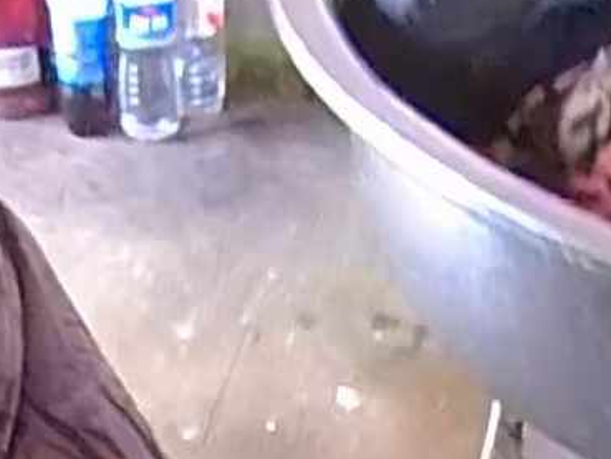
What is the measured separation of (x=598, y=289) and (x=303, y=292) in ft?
2.741

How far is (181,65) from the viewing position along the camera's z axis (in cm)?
132.4

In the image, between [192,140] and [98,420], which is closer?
[98,420]

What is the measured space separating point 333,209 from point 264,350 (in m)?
0.148

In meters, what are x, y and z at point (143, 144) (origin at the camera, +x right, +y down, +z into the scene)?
(-0.182, -0.094, 1.355)

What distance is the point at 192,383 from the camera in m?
1.042

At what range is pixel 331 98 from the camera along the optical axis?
362mm

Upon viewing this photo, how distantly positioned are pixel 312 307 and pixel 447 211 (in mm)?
800

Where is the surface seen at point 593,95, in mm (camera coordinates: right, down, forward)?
(107, -50, 441)

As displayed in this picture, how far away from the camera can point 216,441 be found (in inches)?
39.52

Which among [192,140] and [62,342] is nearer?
[62,342]

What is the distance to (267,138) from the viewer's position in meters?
1.273

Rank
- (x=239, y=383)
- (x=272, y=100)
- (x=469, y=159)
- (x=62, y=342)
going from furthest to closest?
(x=272, y=100) > (x=239, y=383) > (x=62, y=342) > (x=469, y=159)

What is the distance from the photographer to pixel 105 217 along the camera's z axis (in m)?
1.250

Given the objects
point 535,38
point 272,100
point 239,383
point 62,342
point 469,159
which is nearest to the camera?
point 469,159

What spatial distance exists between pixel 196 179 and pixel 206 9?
18.6 centimetres

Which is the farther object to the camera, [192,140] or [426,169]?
[192,140]

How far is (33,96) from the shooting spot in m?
1.360

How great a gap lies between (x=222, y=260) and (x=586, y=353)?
820 millimetres

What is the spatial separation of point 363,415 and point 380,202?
609 mm

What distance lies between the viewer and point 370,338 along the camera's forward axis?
3.569 ft

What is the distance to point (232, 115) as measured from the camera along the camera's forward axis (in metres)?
1.362

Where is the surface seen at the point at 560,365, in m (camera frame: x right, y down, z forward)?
(0.081, 0.043, 0.374)
